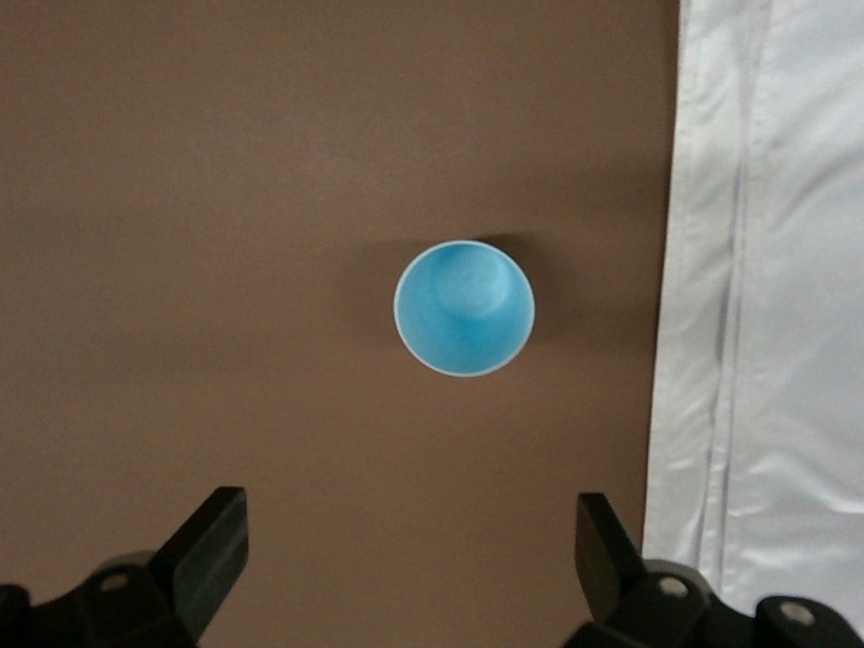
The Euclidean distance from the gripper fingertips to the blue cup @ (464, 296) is 23.5 centimetres.
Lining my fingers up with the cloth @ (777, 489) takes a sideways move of 24.3 centimetres right.
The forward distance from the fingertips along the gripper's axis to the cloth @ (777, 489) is 22.3 centimetres.
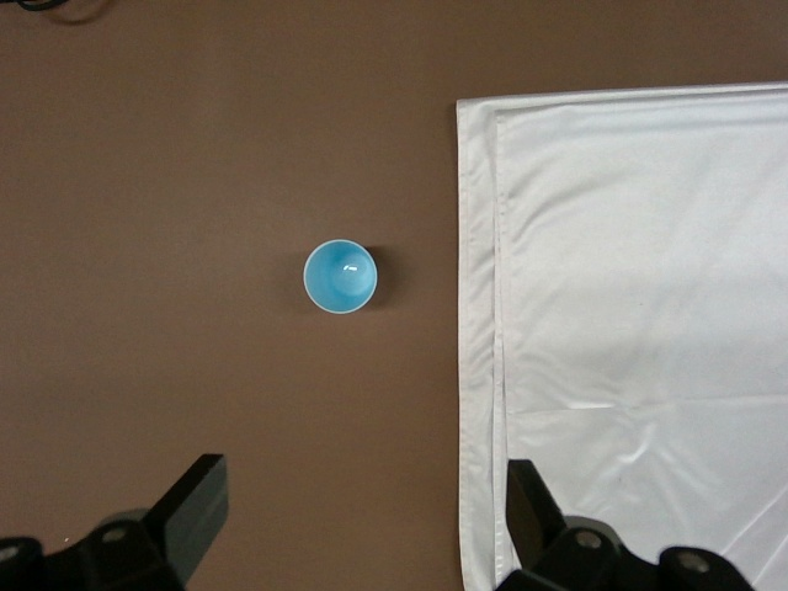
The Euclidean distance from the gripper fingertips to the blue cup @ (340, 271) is 42.5 centimetres.
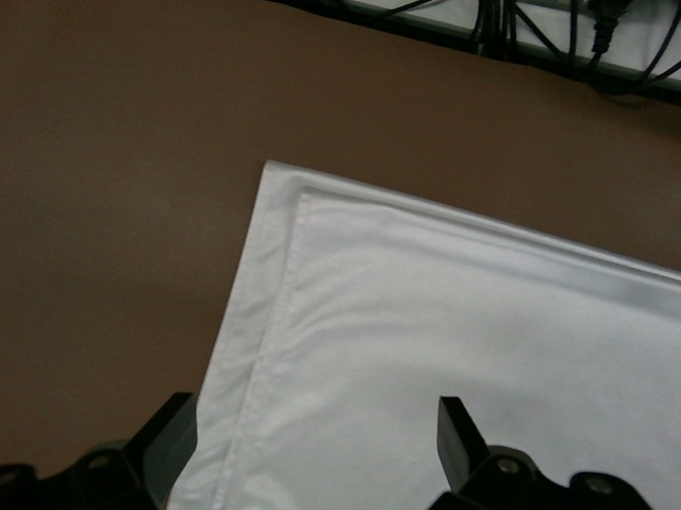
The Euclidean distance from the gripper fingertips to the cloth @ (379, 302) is 23.2 centimetres.
